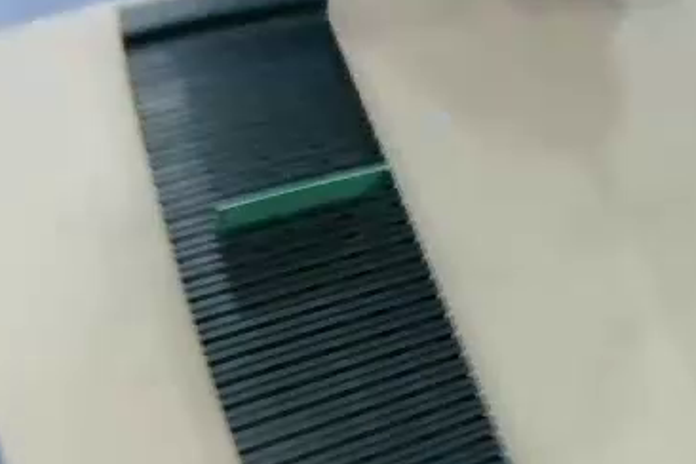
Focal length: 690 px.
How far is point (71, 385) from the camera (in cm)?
43.2
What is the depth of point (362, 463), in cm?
45.0
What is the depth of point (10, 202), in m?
0.451
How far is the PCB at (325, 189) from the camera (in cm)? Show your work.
Real size ~ 13.0 cm
Opposite edges: (215, 219), (389, 172)
Apparent size = sqrt((389 - 215)**2 + (219 - 172)**2) = 180 px
Depth = focal length * real size / apparent size = 690 * 13.0 / 180 = 49.8 cm
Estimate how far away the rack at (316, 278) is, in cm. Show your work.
Real size ~ 17.1 cm
Opposite edges: (195, 326), (414, 234)
Apparent size = sqrt((414 - 195)**2 + (326 - 234)**2) = 238 px
Depth = focal length * real size / apparent size = 690 * 17.1 / 238 = 49.6 cm
